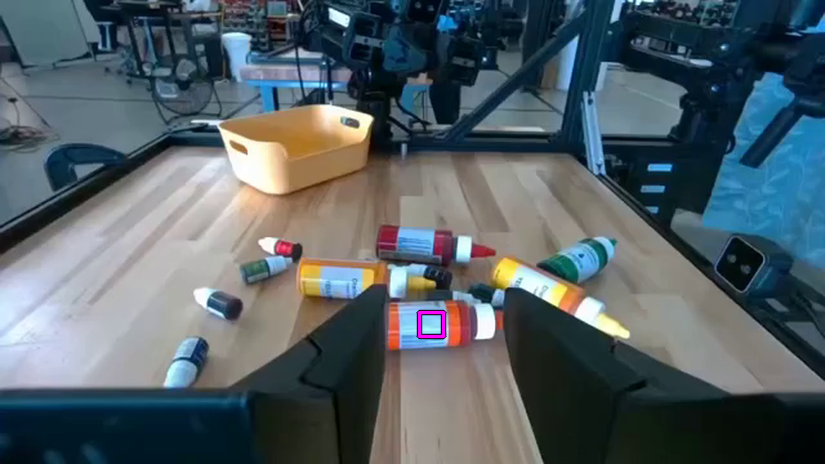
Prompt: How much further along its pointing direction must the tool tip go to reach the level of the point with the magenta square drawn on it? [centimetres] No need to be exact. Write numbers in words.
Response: Seventeen centimetres

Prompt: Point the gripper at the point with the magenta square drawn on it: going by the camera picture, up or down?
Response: Down

